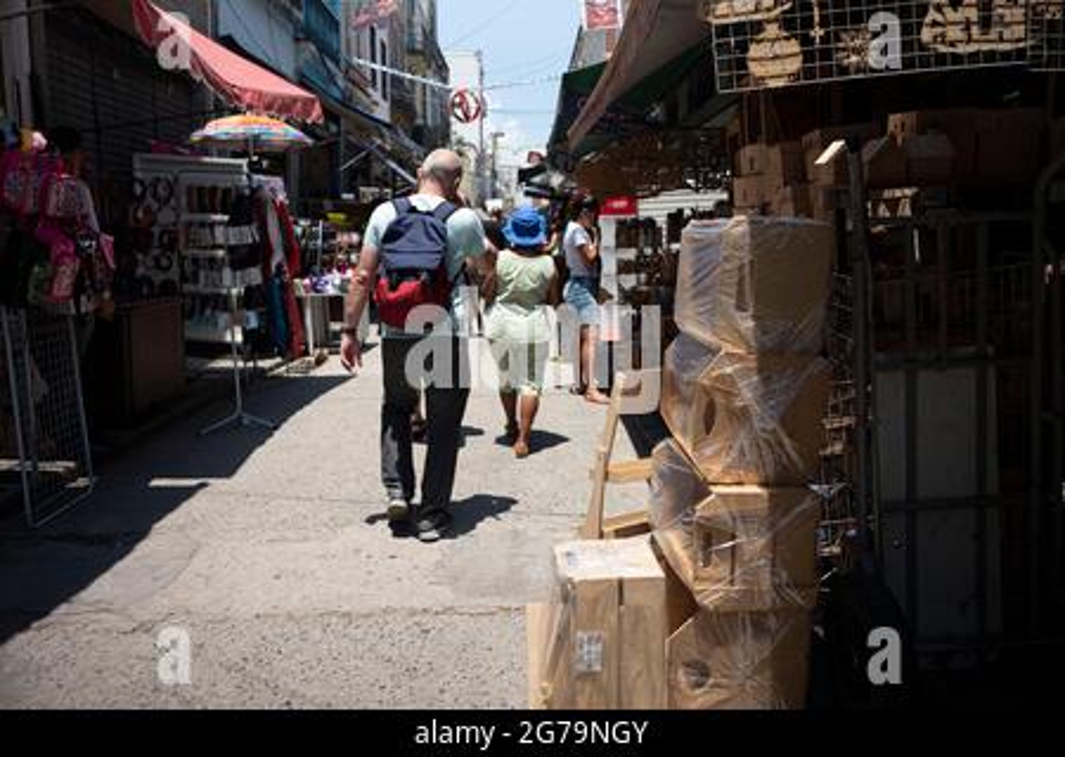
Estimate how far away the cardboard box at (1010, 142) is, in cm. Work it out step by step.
Opposite edges: (1009, 109), (1009, 183)
Physical span ≈ 27.5 cm
Span in pixels = 183 - 109 = 74 px
Focal length ≈ 1100 px
Distance from the camera = focal length · physical span / span in pixels = 1100 · 27.5 / 74 = 408.8 cm
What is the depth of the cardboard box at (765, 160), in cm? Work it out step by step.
Opposite edges: (734, 165), (804, 162)
Physical span ≈ 29.7 cm
Span in pixels = √((804 - 734)² + (165 - 162)²) = 70 px
Distance from the camera = focal length · physical span / span in pixels = 1100 · 29.7 / 70 = 466.7 cm
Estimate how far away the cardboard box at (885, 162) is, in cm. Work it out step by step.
Opposite edges: (886, 136), (886, 188)
Physical span ≈ 18.4 cm
Span in pixels = 188 - 136 = 52 px
Distance from the camera = focal length · physical span / span in pixels = 1100 · 18.4 / 52 = 389.2 cm
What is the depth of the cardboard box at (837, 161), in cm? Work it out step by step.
Opposite edges: (800, 152), (876, 152)
Physical span ≈ 29.7 cm
Span in pixels = 876 - 800 = 76 px
Distance from the camera = focal length · physical span / span in pixels = 1100 · 29.7 / 76 = 429.9 cm
